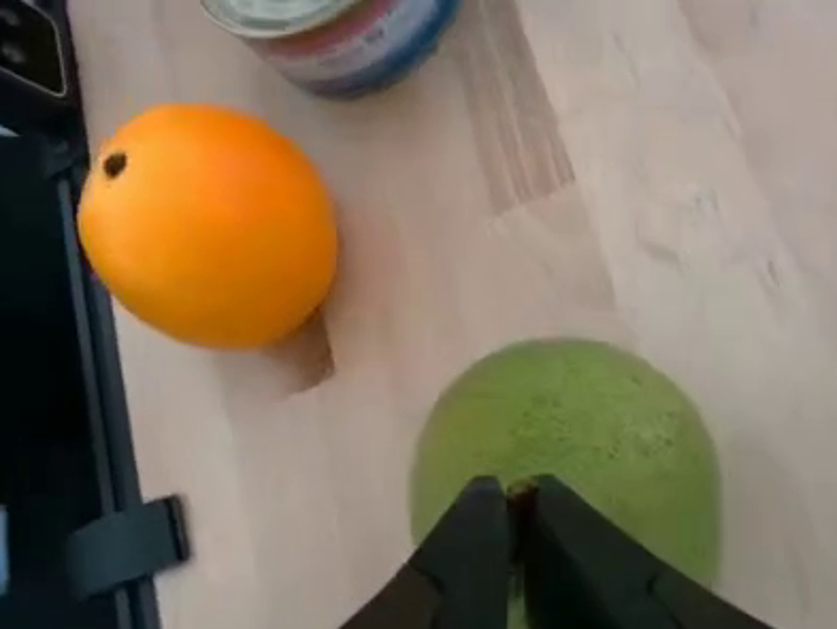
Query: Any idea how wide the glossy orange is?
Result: 7.5 cm.
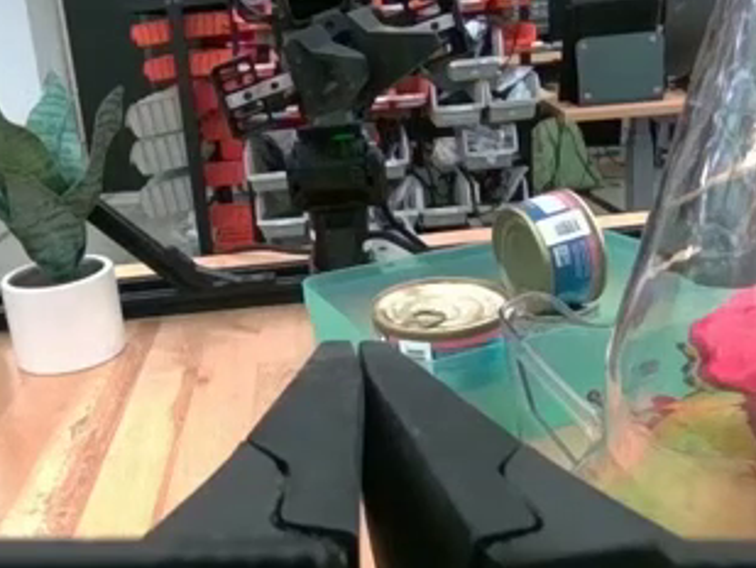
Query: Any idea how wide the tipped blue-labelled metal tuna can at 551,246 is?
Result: 7.2 cm.
